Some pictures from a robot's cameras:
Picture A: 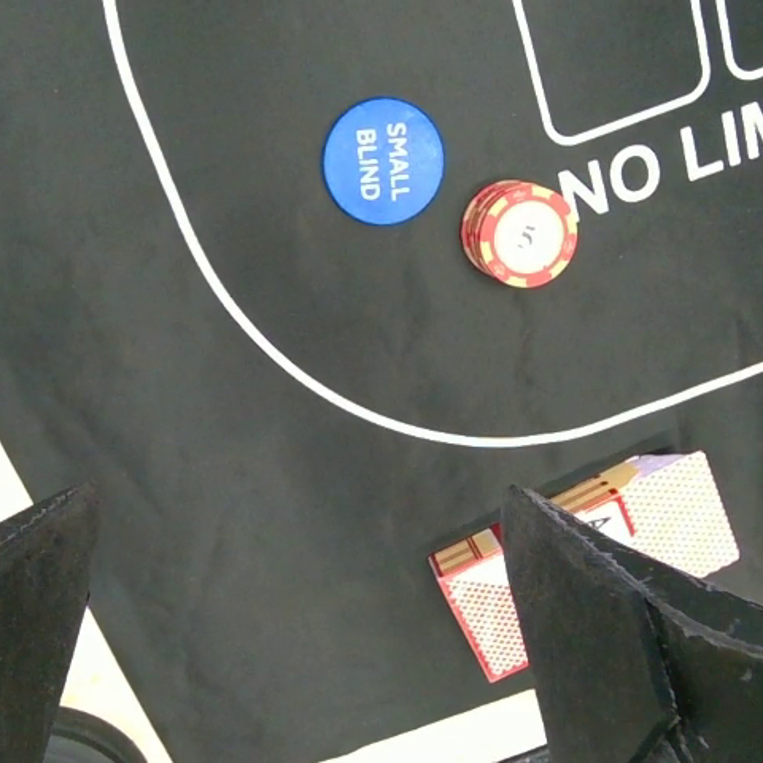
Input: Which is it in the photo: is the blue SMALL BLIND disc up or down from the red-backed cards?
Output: up
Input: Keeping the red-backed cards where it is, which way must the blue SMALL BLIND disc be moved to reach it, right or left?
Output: right
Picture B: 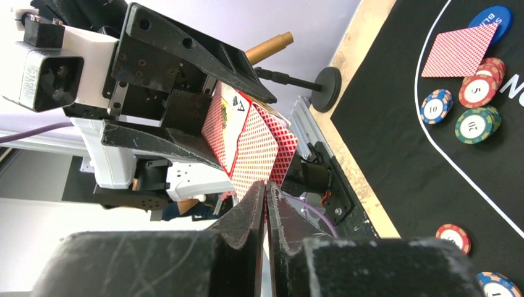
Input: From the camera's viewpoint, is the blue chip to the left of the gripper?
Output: No
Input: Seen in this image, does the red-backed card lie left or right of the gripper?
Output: right
